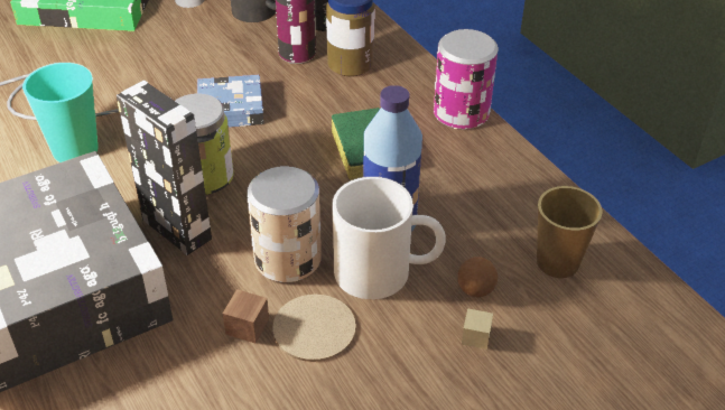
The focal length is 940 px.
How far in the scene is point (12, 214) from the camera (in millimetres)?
977

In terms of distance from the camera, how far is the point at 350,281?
1.00m

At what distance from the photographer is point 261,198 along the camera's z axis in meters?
0.96

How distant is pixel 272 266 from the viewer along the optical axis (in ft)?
3.30

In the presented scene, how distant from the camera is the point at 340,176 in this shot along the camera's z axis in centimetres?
115.2

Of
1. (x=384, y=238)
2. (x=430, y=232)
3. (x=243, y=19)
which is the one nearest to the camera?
(x=384, y=238)

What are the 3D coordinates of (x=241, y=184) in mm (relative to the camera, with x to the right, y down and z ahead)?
(-146, -25, 1140)

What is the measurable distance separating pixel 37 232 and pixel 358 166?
1.232 ft

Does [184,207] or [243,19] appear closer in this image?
[184,207]

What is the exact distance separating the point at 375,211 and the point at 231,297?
0.18 metres

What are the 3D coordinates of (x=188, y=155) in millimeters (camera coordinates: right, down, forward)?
(-179, -51, 971)

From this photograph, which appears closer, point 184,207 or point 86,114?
point 184,207

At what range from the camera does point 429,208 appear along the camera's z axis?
1.11 meters

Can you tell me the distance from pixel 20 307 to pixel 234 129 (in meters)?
0.41

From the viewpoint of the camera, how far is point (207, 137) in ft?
3.50

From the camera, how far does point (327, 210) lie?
1.11m

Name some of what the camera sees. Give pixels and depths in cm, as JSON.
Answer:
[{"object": "cup", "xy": [67, 115], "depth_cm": 110.2}, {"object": "box", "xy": [81, 0], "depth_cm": 136.3}, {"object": "can", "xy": [285, 223], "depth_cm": 95.9}]

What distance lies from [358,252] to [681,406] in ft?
1.15
